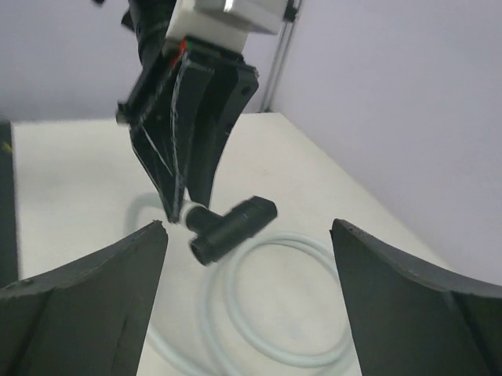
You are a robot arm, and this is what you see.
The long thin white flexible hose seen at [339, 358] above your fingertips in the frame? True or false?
False.
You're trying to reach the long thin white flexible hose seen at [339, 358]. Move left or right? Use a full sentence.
Relative to the end effector, the long thin white flexible hose seen at [339, 358] falls on the right.
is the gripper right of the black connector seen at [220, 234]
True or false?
true
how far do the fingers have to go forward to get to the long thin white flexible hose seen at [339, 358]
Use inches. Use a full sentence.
The axial distance from the jaws to the long thin white flexible hose seen at [339, 358] is 0.2 in.
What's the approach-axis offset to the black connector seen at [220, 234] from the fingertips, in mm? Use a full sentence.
Counting only the direction the gripper points, the black connector seen at [220, 234] is ahead of the jaw tips by 22 mm.
